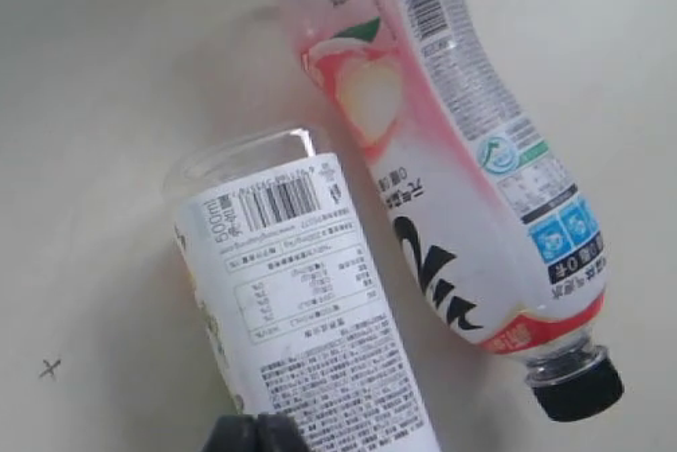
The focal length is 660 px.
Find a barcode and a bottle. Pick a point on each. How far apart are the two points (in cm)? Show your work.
Barcode: at (280, 202), depth ≈ 21.5 cm
Bottle: at (494, 223), depth ≈ 22.6 cm
Gap across the image ≈ 7.4 cm
Depth gap = 22.6 − 21.5 = 1.1 cm
Straight-line distance = √(gap across the image² + depth gap²) = √(7.4² + 1.1²) = 7.5 cm
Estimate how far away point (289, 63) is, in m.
0.286
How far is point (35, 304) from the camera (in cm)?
26.0
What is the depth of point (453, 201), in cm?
23.1
